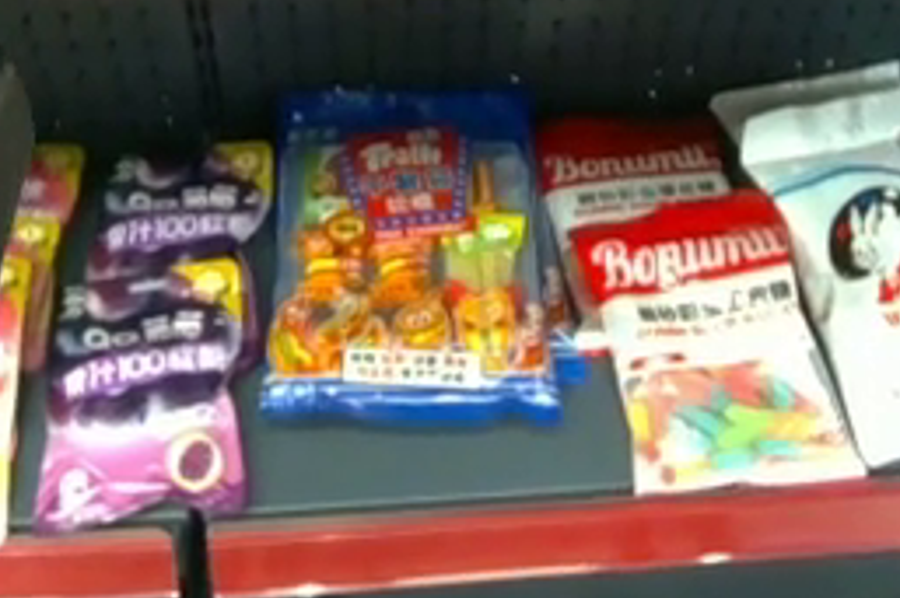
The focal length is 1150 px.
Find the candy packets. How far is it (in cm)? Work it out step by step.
Pixel: (397, 250)
Edges: (278, 256), (537, 262)
Apparent span = sqrt((537 - 278)^2 + (262 - 256)^2) = 259 px
True span: about 15.2 cm
Distance = focal length * true span / apparent span = 1150 * 15.2 / 259 = 67.5 cm
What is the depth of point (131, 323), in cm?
66.9
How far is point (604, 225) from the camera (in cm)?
69.0
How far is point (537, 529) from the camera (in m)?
0.606
